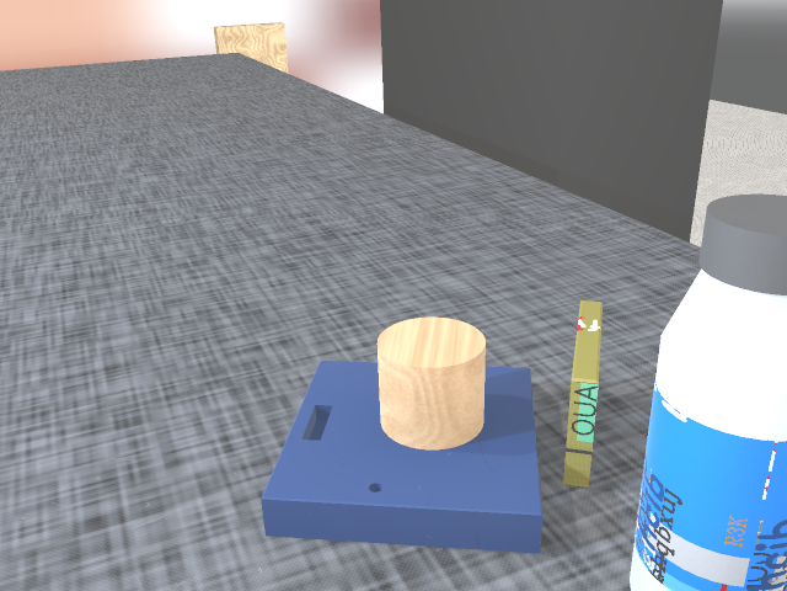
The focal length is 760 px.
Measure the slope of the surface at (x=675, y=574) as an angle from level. 90 degrees
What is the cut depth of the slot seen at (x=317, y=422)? 0.6cm
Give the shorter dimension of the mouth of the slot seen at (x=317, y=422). 0.7cm
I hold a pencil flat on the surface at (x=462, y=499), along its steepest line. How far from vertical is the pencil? 90 degrees
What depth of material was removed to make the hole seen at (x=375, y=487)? 0.3cm
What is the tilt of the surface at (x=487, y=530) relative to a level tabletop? 90 degrees
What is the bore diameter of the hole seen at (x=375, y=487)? 0.4cm
